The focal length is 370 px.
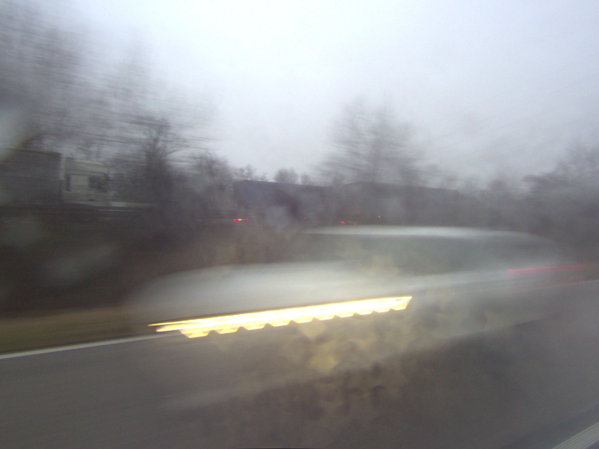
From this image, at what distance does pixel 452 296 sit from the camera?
3.81 meters

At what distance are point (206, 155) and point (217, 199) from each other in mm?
1620

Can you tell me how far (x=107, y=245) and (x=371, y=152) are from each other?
35.3 feet

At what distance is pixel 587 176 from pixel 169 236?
29.4 metres

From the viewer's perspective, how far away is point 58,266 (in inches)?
360

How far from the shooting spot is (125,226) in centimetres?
1076

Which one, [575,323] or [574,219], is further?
[574,219]

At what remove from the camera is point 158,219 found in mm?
10673

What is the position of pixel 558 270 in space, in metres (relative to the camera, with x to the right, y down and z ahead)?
(3.43, 0.59, 5.08)

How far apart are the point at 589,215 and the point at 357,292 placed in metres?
24.6

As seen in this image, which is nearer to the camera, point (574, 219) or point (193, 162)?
point (193, 162)

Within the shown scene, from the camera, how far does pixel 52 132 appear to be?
10.4m

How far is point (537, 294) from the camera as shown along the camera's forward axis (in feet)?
15.4

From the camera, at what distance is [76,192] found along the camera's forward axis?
26.8ft

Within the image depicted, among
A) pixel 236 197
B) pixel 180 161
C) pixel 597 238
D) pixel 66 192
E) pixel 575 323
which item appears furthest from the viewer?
pixel 597 238

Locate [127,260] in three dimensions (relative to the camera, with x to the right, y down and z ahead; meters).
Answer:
(-4.15, 0.84, 8.70)

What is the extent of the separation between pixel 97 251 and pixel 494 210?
55.9ft

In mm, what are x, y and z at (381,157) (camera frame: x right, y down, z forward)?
(3354, -2655, 15379)

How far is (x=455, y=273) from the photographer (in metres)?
4.09

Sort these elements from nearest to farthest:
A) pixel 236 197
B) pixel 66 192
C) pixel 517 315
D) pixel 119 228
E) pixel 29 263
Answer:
pixel 517 315, pixel 29 263, pixel 66 192, pixel 119 228, pixel 236 197

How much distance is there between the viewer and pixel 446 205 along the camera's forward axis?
17533 mm

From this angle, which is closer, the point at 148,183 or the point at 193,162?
the point at 148,183

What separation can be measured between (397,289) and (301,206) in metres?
8.53
